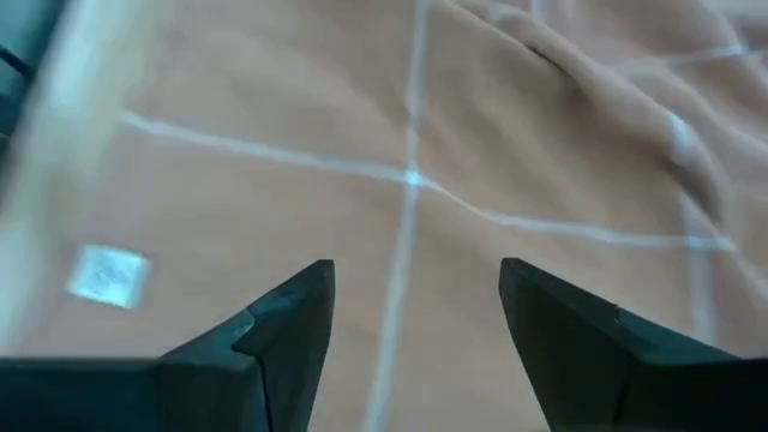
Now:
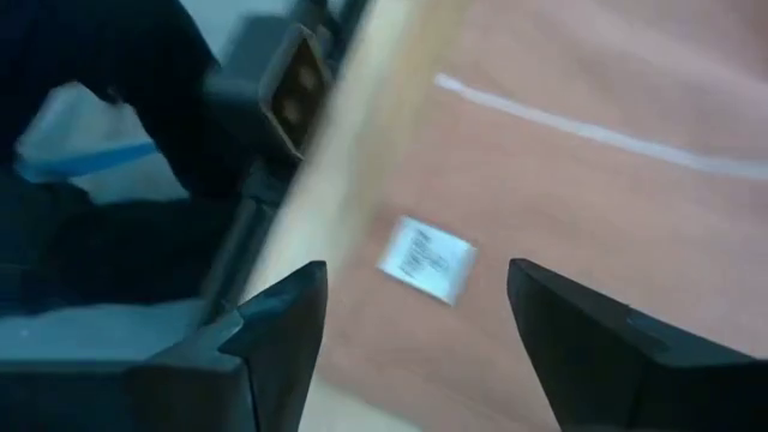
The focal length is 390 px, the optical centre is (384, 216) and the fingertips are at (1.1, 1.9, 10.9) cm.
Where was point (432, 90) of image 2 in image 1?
[120, 127]
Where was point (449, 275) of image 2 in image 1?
[129, 287]
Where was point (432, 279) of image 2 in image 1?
[115, 292]
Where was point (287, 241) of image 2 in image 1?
out of view
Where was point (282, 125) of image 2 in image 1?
out of view
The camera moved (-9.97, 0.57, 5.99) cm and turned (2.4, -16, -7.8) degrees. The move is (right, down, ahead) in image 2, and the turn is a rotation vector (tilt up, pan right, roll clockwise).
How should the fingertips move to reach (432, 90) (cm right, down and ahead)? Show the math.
In image 1: (120, 127)
Lens distortion: small
With the camera's turn undone = (120, 127) rotated by (-2.4, 16, 7.8) degrees = (269, 131)
Shift in x = 269 - 432 = -163 px
Pixels from centre = 269 - 384 = -115 px
Depth = (focal length * move right - pixels from centre * move ahead) / shift = (390 * (-9.97) - (-115) * 5.99) / (-163) = (-3888.3 - (-688.85)) / (-163) = -3199.45 / (-163) = 19.6 cm
Right of the camera = (x - centre x) * depth / focal length = (432 - 384) * 19.6 / 390 = 2.4 cm
Down from the camera = (y - centre y) * depth / focal length = (90 - 216) * 19.6 / 390 = -6.3 cm
Offset = (right, down, depth) - fingertips = (2.4, -6.3, 19.6) - (1.1, 1.9, 10.9) = (1.3, -8.2, 8.7) cm
Is that point where the fingertips would close? no
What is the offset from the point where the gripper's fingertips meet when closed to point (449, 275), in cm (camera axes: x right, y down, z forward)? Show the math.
In image 1: (129, 287)
Lens distortion: small
With the camera's turn undone = (129, 287) rotated by (-2.4, 16, 7.8) degrees = (255, 270)
Shift in x = 255 - 449 = -194 px
Pixels from centre = 255 - 384 = -129 px
Depth = (focal length * move right - pixels from centre * move ahead) / shift = (390 * (-9.97) - (-129) * 5.99) / (-194) = (-3888.3 - (-772.71)) / (-194) = -3115.59 / (-194) = 16.1 cm
Right of the camera = (x - centre x) * depth / focal length = (449 - 384) * 16.1 / 390 = 2.7 cm
Down from the camera = (y - centre y) * depth / focal length = (275 - 216) * 16.1 / 390 = 2.4 cm
Offset = (right, down, depth) - fingertips = (2.7, 2.4, 16.1) - (1.1, 1.9, 10.9) = (1.6, 0.5, 5.2) cm
Is that point where the fingertips would close? no
